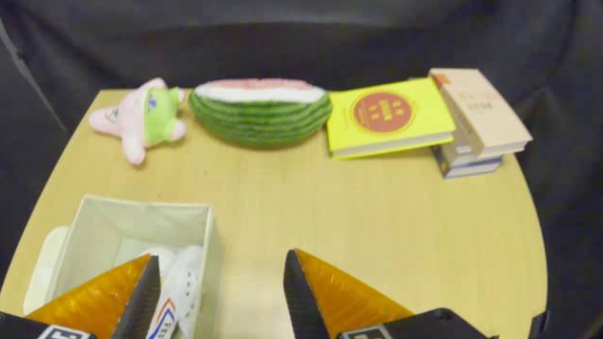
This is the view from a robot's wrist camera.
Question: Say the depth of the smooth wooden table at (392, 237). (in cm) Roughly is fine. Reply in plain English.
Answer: The z-distance from the camera to the smooth wooden table at (392, 237) is 55 cm.

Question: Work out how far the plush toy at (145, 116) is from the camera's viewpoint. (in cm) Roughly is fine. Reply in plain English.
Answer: The plush toy at (145, 116) has a depth from the camera of 57 cm.

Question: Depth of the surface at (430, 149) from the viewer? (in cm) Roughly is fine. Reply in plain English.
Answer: In camera coordinates, the surface at (430, 149) has a depth of 70 cm.

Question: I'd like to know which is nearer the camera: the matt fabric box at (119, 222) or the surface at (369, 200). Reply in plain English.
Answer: Between the matt fabric box at (119, 222) and the surface at (369, 200), the one closer to the camera is the matt fabric box at (119, 222).

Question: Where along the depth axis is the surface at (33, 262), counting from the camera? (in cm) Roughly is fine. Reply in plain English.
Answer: The photo places the surface at (33, 262) at a depth of 43 cm.

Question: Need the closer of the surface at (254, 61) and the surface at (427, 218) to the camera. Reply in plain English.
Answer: Depth-wise, of the surface at (254, 61) and the surface at (427, 218), the nearer is the surface at (427, 218).

